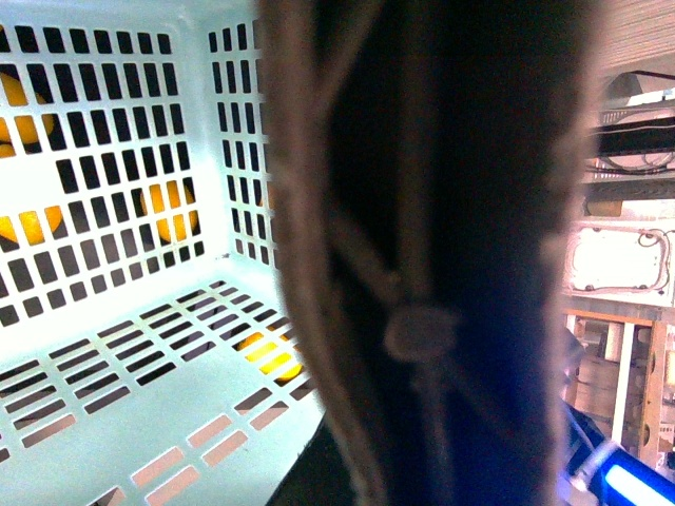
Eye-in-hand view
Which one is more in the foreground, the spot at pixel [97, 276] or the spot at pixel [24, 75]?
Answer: spot at pixel [24, 75]
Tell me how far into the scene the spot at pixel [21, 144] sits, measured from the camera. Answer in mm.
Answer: 246
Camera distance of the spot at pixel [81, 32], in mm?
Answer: 232
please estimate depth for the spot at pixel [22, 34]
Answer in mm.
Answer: 218
